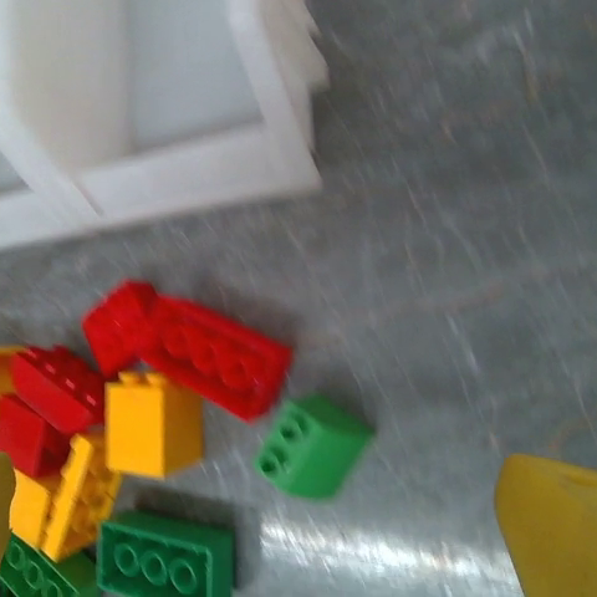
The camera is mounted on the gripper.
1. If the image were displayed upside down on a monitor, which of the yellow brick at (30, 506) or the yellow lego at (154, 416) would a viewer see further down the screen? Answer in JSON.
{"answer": "the yellow lego"}
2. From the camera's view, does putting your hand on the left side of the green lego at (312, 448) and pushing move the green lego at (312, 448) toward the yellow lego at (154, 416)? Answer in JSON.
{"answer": "no"}
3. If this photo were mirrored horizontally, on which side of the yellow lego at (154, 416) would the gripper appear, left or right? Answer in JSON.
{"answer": "left"}
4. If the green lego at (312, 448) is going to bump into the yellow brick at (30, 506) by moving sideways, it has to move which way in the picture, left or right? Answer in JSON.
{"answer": "left"}
